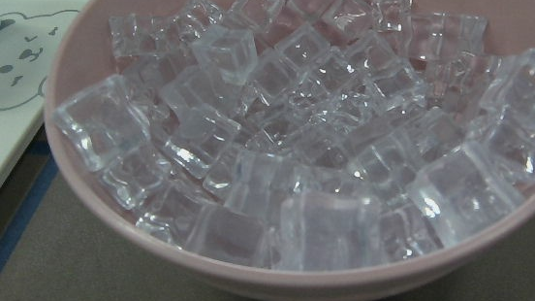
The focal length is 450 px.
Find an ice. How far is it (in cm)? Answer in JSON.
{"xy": [328, 230], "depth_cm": 13.1}
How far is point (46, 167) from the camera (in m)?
0.25
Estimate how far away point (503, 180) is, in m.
0.14
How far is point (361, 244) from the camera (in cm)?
12.9
